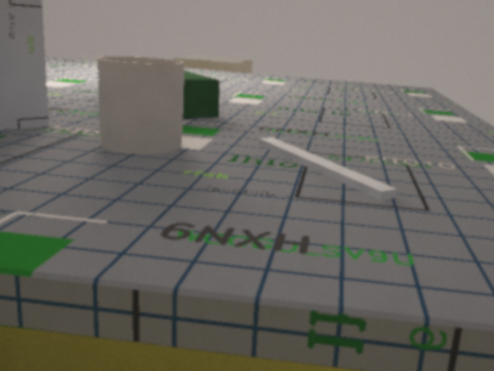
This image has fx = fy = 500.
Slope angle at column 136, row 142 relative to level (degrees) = 88
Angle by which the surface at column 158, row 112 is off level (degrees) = 89
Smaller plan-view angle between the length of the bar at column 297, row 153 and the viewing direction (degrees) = 29
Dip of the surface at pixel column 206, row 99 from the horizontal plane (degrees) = 90
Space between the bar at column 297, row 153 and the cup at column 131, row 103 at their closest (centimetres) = 7.5
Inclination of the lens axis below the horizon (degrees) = 18
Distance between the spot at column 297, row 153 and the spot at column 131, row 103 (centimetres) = 14.7
